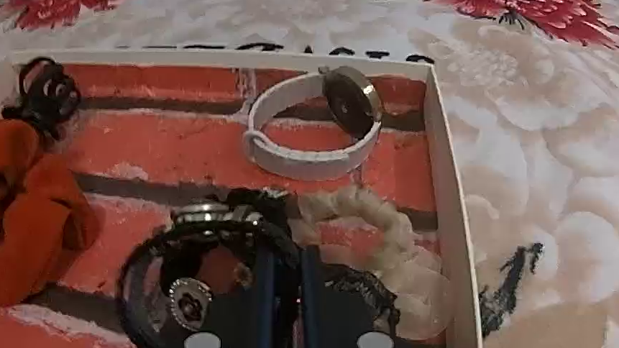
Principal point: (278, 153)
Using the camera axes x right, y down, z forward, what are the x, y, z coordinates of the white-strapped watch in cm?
4.0, -2.1, 24.1
